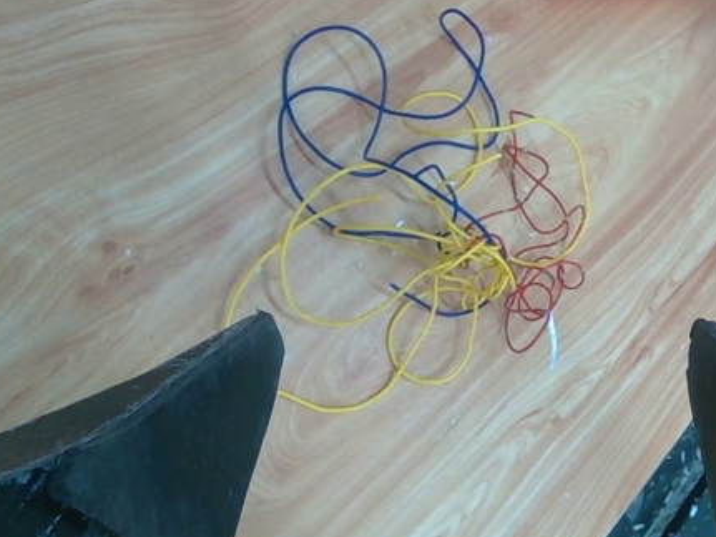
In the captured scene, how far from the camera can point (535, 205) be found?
1.243 ft

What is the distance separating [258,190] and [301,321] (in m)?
0.06

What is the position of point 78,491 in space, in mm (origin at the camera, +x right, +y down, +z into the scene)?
(-29, 24, 83)

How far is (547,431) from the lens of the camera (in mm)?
375

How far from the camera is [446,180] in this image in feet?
1.17

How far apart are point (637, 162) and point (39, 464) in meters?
0.39

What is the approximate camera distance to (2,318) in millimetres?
289

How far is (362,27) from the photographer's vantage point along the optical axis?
0.35 meters

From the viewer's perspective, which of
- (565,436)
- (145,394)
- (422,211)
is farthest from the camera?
(565,436)

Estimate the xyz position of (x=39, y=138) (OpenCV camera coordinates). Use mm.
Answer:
(-119, -50, 296)

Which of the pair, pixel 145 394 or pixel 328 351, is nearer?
pixel 145 394

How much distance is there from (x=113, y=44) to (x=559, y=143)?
224 mm

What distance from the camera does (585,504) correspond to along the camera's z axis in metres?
0.38

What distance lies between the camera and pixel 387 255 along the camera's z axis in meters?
0.35

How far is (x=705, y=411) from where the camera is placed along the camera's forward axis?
0.421 feet

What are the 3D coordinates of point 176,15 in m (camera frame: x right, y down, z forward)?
(-0.074, -0.106, 0.316)

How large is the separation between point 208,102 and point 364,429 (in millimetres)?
160

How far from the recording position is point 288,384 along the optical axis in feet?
1.07

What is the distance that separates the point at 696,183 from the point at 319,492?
0.962ft

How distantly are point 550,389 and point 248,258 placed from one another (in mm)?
173

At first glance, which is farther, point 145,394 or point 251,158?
point 251,158

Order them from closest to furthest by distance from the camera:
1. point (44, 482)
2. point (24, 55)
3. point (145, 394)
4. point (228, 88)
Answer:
point (44, 482), point (145, 394), point (24, 55), point (228, 88)

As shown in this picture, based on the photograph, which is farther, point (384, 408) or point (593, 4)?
point (593, 4)
